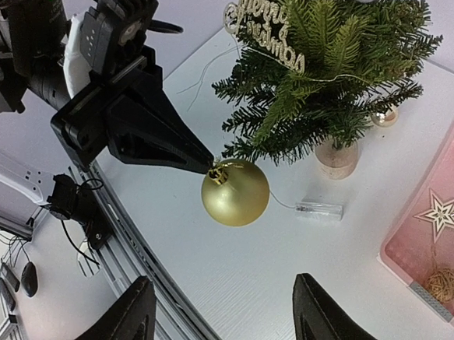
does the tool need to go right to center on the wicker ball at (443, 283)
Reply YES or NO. YES
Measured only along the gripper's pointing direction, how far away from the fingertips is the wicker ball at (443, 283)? 0.082 meters.
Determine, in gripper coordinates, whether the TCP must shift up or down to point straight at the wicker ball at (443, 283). Down.
